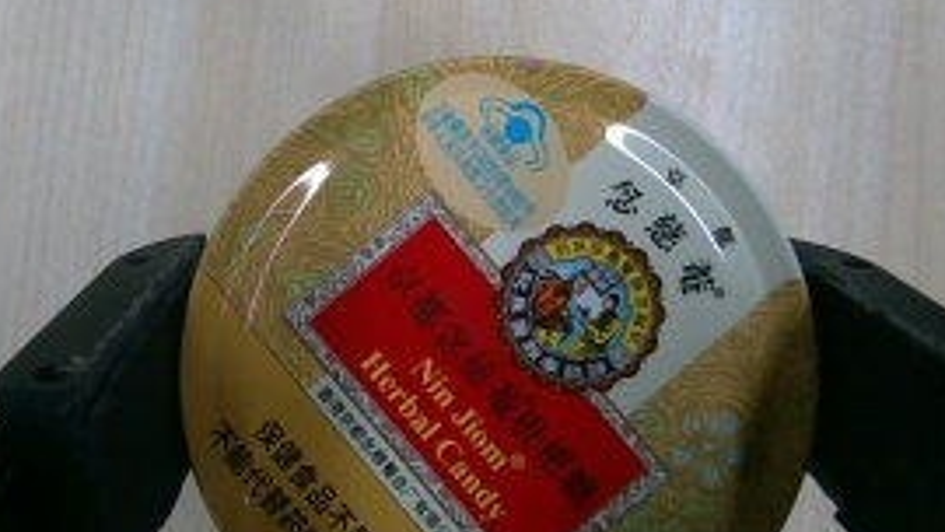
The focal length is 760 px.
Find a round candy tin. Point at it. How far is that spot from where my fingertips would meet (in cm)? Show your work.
Where the fingertips would meet: pixel (485, 278), depth ≈ 11.2 cm
Round candy tin: pixel (502, 330), depth ≈ 7.4 cm
Ahead = object depth - fingertip depth = 7.4 - 11.2 = -3.8 cm
Right of the fingertips ≈ -0.2 cm
Down from the fingertips ≈ 0.3 cm
Total distance = sqrt(ahead^2 + right^2 + down^2) = sqrt((-3.8)^2 + (-0.2)^2 + 0.3^2) = 3.8 cm
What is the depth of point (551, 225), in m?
0.074
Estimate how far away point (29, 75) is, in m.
0.123
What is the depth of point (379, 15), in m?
0.126
